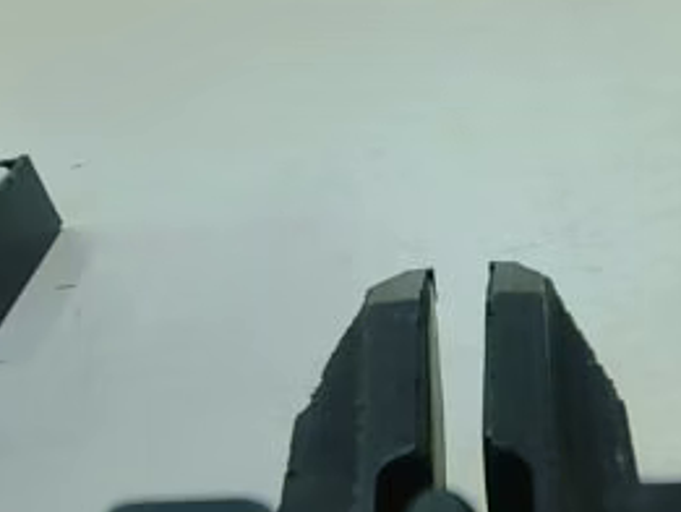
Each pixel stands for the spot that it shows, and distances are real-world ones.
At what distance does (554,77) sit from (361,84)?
7.2 centimetres

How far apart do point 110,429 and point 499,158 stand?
130 mm

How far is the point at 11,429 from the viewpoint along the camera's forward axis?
16.2 cm

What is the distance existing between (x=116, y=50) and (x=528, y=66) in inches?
8.04

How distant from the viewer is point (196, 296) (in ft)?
0.627

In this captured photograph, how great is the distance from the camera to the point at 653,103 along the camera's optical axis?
0.238 meters

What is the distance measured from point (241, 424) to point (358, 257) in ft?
0.194

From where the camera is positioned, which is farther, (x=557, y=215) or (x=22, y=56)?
(x=22, y=56)

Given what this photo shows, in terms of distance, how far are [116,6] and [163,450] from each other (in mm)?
374

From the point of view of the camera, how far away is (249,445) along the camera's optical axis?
0.469 ft

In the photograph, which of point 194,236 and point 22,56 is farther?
point 22,56

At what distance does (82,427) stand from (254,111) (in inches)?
6.33

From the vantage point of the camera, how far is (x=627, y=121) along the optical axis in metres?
0.230

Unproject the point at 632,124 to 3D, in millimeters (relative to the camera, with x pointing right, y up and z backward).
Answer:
(88, 40, -227)

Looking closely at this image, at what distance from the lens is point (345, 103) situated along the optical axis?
28.5cm

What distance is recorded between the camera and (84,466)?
14.8cm

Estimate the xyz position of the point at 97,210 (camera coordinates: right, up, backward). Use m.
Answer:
(-0.070, 0.013, -0.243)

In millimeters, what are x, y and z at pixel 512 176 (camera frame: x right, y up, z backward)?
(48, 22, -214)

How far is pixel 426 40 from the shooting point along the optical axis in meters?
0.327

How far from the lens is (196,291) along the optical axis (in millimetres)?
194
